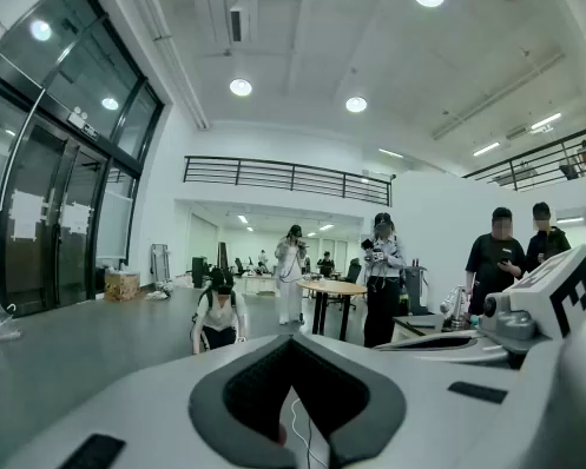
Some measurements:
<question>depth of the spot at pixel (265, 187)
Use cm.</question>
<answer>Roughly 472.9 centimeters from the viewpoint.</answer>
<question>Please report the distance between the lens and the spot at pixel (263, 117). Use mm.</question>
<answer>4943 millimeters, roughly.</answer>
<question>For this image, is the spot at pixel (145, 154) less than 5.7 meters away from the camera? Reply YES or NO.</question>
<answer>YES</answer>
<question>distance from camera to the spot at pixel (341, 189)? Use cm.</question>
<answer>About 514.6 centimeters.</answer>
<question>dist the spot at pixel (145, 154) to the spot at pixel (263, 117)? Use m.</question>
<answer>About 3.468 meters, straight-line.</answer>
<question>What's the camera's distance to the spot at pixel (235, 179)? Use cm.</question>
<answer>About 476.8 centimeters.</answer>
